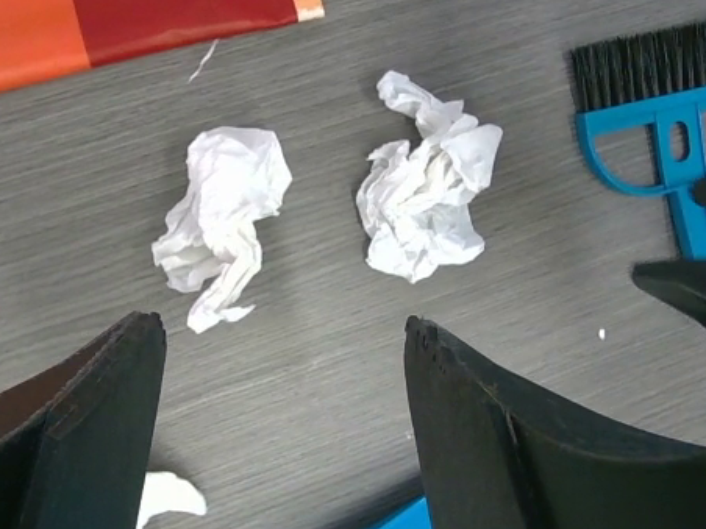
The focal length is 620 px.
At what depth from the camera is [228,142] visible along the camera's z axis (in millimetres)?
249

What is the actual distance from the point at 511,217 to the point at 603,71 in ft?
0.283

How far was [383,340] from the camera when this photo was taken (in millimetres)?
298

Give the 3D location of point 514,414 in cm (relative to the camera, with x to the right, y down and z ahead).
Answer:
(2.2, 2.0, 8.5)

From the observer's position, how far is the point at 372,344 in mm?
296

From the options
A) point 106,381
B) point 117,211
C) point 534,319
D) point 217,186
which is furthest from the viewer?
point 534,319

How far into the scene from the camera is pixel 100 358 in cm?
10.9

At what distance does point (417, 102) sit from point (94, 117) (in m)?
0.142

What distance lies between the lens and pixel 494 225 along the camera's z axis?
0.307 meters

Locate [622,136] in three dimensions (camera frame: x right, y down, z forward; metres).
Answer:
(0.136, -0.065, 0.321)

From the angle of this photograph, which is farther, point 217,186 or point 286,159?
point 286,159

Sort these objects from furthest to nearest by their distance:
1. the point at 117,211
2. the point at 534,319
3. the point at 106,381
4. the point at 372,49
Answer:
the point at 534,319
the point at 372,49
the point at 117,211
the point at 106,381

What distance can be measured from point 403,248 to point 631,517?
0.227m

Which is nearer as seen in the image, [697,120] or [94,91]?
[94,91]

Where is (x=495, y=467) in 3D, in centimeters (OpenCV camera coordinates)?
(2.0, 2.8, 8.7)

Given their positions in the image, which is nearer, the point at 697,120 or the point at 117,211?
the point at 117,211

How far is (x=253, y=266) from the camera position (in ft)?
0.799

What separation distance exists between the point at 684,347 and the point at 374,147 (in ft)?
0.653

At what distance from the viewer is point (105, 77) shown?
0.258m

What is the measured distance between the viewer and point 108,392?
0.100 m

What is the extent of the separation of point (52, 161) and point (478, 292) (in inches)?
8.16

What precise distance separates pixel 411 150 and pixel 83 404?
227 mm

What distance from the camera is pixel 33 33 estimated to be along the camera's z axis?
0.795 feet
